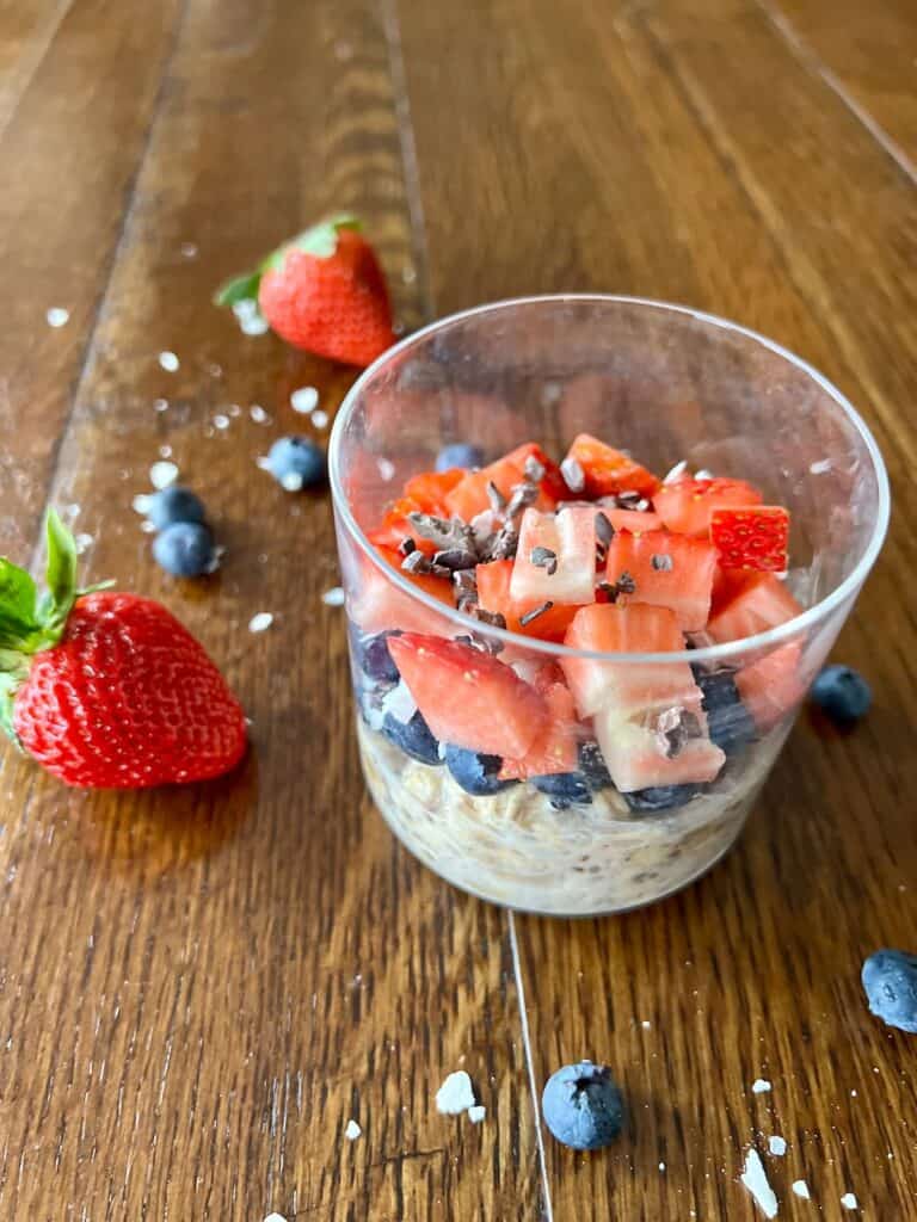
The width of the blueberry at pixel (583,1106) is 0.014 m.
In camera coordinates, the blueberry at pixel (583,1106) has a depth of 0.257 m.
Edge to edge, the whole strawberry at pixel (322,294) spans 0.033 m.
The range from the camera to the whole strawberry at pixel (322,294) is 0.389 m.
The span of the diced strawberry at pixel (469,696) along its longest direction is 0.026 m.
The actual length of the glass rim is close to 0.084 m.
The z-distance from the camera to the glass rim is 0.237 m.
